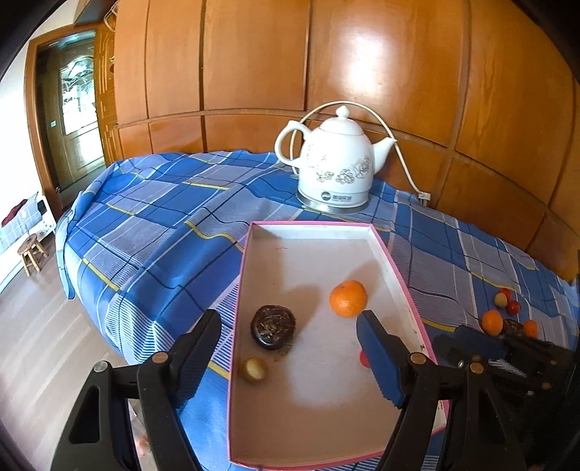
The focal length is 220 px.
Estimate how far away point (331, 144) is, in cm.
34.4
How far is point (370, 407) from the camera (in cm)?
15.5
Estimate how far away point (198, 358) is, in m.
0.079
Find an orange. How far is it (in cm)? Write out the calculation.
Position in the image: (349, 298)
Edges: (333, 309), (365, 288)
Apparent size = sqrt((365 - 333)^2 + (309 - 288)^2) = 38 px
True size ≈ 4.0 cm
Distance from the camera = focal length * true size / apparent size = 220 * 4.0 / 38 = 23.2 cm
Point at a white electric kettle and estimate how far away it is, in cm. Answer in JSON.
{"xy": [337, 164], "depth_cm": 35.1}
